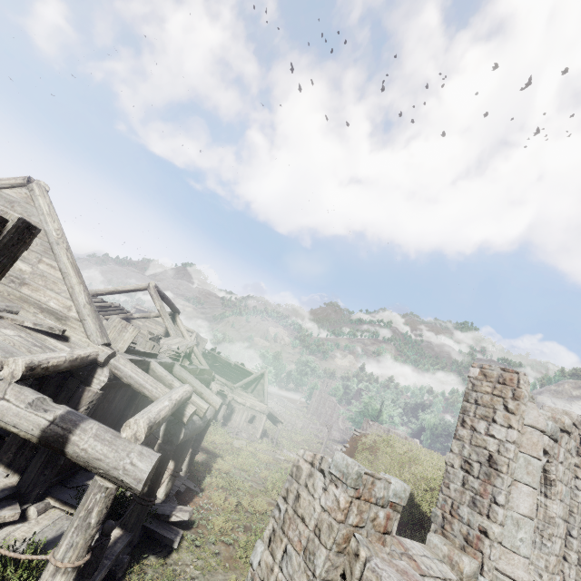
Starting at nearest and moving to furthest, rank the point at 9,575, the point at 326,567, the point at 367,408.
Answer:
the point at 326,567
the point at 9,575
the point at 367,408

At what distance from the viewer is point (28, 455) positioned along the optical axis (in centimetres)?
615

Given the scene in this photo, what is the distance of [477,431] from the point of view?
7254 mm

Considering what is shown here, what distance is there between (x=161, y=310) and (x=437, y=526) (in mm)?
15232

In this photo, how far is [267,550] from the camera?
4.45 metres

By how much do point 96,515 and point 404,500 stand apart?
183 inches

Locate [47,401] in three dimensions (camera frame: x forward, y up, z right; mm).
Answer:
(4926, -1886, -4118)

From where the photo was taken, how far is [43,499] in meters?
6.15

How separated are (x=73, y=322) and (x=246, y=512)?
306 inches

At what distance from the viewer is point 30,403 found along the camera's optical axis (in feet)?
15.4

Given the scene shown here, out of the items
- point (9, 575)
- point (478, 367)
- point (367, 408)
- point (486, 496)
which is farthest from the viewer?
point (367, 408)

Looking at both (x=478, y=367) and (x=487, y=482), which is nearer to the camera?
(x=487, y=482)

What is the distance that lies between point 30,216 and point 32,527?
730 centimetres

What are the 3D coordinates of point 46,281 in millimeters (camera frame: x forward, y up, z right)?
(7480, 222, -6277)

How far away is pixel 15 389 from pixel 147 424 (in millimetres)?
2191

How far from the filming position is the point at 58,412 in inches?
184

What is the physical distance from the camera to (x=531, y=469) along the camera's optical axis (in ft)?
21.3

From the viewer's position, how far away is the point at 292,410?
6341 centimetres

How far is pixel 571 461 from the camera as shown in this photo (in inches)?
365

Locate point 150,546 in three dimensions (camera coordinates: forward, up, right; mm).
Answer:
(6461, -5684, -3119)

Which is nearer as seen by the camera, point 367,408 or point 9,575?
point 9,575

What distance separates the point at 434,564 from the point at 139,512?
6.05 meters

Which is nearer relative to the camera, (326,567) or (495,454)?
(326,567)
